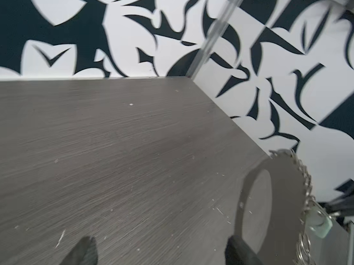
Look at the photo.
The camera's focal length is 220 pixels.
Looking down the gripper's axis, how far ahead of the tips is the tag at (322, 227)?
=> 8.3 cm.
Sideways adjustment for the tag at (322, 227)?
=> 16.1 cm right.
